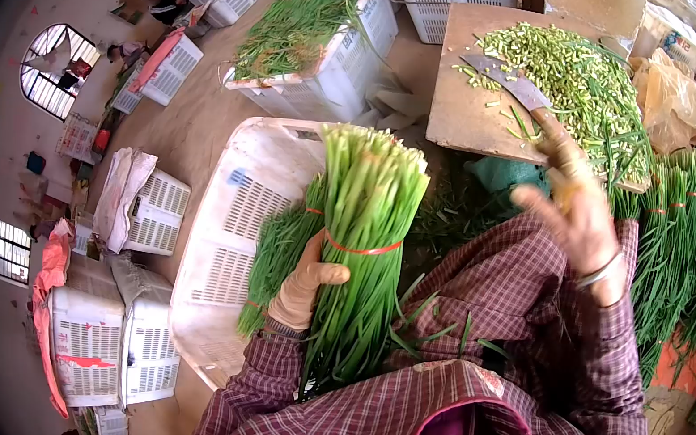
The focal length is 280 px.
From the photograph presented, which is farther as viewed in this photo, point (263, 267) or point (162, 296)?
point (162, 296)

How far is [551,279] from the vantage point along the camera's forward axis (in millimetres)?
292

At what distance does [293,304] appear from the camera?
12.79 inches

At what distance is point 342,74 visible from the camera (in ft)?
2.580

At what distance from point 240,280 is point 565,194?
2.876ft

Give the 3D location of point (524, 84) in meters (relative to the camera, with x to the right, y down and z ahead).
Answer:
(0.306, -0.234, 0.366)

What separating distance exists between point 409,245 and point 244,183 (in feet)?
1.710

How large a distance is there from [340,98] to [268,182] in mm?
358

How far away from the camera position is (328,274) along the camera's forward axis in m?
0.280

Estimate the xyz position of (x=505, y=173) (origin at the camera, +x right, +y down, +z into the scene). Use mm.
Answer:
(312, -88, 477)

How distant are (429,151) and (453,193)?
0.550ft

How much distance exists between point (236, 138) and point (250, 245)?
13.47 inches

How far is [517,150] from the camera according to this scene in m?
0.360

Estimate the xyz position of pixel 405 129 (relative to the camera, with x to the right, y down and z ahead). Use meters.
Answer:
(0.181, -0.281, 0.836)

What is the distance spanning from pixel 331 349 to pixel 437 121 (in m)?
0.386

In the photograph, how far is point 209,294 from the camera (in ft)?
2.407

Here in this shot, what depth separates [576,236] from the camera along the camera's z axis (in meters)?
0.179

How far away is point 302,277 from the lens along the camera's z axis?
306 millimetres

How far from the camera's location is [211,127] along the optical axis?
4.818 ft
